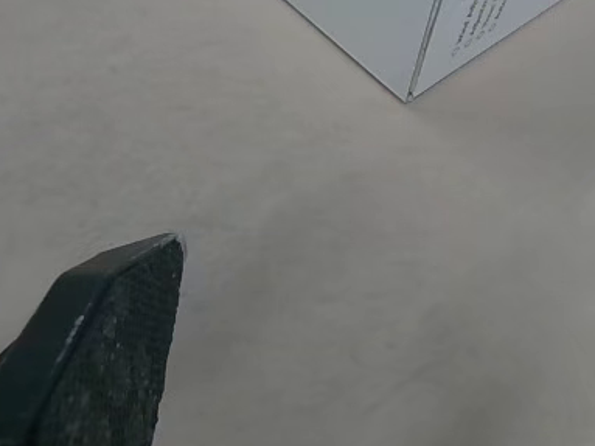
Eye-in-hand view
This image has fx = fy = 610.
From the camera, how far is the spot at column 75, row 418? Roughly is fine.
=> 7 centimeters
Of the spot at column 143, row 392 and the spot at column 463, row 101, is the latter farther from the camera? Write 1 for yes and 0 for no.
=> 1
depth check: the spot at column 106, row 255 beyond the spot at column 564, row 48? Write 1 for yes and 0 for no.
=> 0
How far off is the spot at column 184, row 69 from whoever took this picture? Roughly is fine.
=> 22 centimeters
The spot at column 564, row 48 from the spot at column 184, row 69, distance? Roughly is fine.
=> 15 centimeters
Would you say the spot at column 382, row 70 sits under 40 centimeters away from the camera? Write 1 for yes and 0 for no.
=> 1
